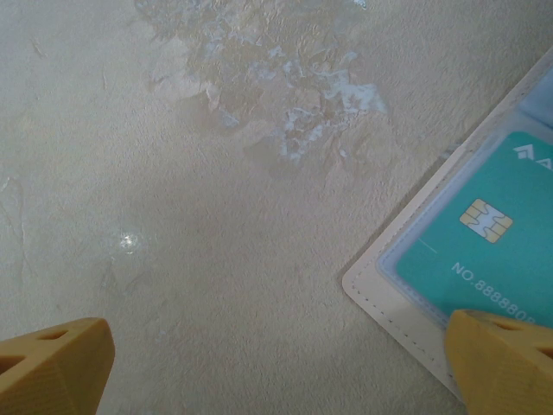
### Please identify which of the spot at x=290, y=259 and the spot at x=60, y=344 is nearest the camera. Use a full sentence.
Of the spot at x=290, y=259 and the spot at x=60, y=344, the lower depth value goes to the spot at x=60, y=344.

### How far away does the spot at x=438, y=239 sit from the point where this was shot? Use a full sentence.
The image puts the spot at x=438, y=239 at a depth of 10.2 centimeters.

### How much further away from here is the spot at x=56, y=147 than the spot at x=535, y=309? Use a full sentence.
Depth-wise, the spot at x=56, y=147 exceeds the spot at x=535, y=309 by 8.3 centimeters.

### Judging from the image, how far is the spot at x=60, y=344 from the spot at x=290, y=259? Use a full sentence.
Between the spot at x=60, y=344 and the spot at x=290, y=259, the distance is 7.0 centimeters.

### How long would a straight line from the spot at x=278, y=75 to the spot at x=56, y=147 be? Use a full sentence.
The real-world distance between the spot at x=278, y=75 and the spot at x=56, y=147 is approximately 12.1 centimeters.

